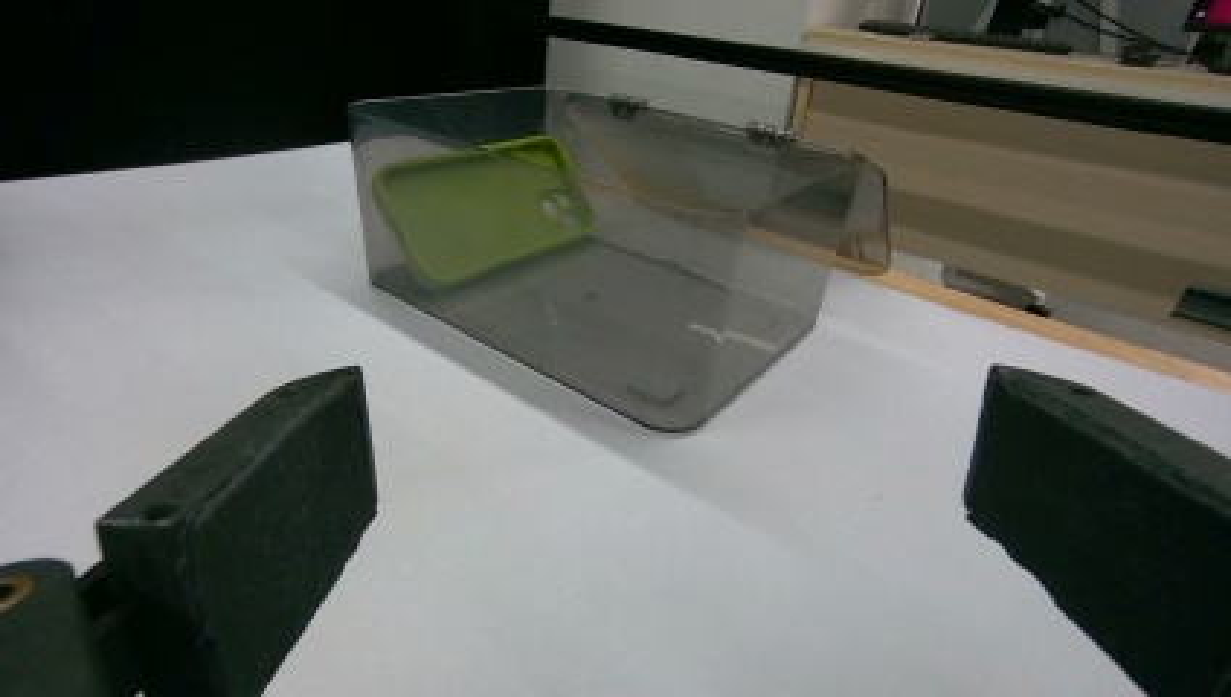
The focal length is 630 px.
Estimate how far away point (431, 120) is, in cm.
36.8
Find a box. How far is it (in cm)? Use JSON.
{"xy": [616, 233], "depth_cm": 24.2}
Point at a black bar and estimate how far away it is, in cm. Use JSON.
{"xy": [1156, 117], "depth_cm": 85.0}
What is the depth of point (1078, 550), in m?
0.072
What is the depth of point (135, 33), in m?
0.898
